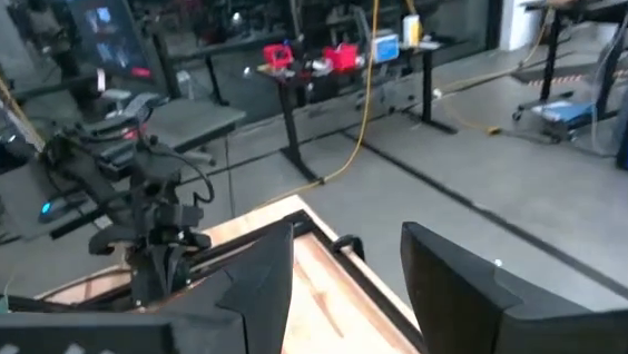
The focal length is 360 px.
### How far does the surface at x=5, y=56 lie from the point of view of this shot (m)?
2.94

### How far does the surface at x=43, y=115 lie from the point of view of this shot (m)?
3.09

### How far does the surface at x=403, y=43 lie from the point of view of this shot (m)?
2.84

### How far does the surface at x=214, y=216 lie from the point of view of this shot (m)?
2.62

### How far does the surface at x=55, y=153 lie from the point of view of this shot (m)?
0.70

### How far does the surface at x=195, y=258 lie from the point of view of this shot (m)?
0.87

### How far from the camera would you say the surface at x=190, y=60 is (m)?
3.52

